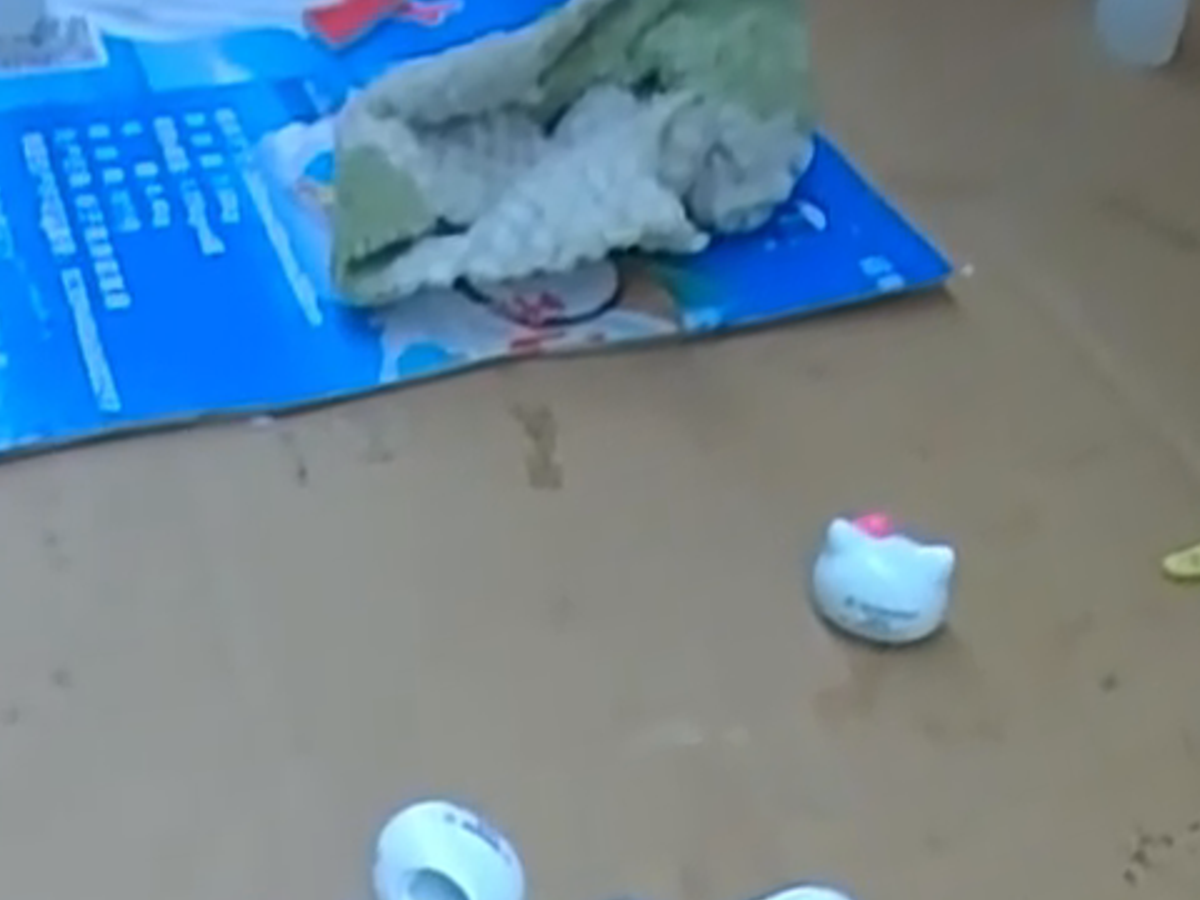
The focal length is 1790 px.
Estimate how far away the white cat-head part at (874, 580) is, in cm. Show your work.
Endpoints: (811, 578), (953, 578)
Actual span ~ 2.8 cm
Span in the image = 953 - 811 = 142 px
Distance = focal length * actual span / span in the image = 1790 * 2.8 / 142 = 35.3 cm
